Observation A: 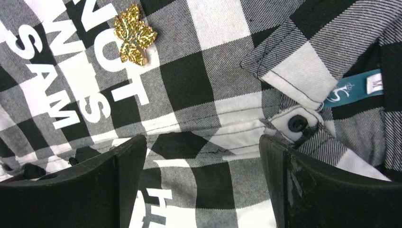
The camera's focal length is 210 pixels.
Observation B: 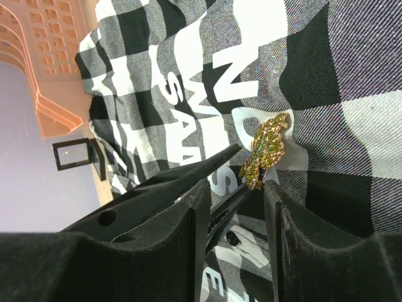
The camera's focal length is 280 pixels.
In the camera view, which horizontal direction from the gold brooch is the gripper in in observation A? Right.
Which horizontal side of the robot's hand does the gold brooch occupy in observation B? Right.
